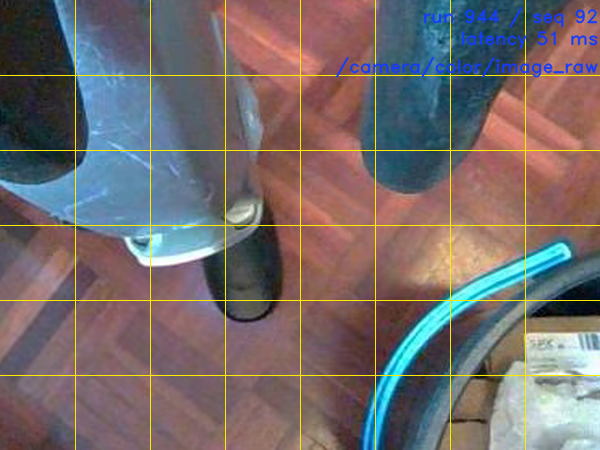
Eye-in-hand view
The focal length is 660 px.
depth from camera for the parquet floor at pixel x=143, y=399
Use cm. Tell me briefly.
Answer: Approximately 59.4 centimeters.
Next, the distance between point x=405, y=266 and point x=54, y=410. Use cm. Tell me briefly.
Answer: approx 34.9 centimeters
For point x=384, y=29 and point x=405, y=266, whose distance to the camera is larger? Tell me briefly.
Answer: Farther: point x=405, y=266
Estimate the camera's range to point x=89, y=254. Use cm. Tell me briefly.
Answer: About 61.0 centimeters from the camera.
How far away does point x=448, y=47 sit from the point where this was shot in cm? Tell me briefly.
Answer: I'd estimate 6.4 centimeters.
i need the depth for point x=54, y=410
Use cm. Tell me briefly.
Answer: Around 59.2 centimeters.
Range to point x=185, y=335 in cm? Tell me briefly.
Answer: About 60.1 centimeters.
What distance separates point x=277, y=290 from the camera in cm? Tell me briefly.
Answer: About 60.0 centimeters.
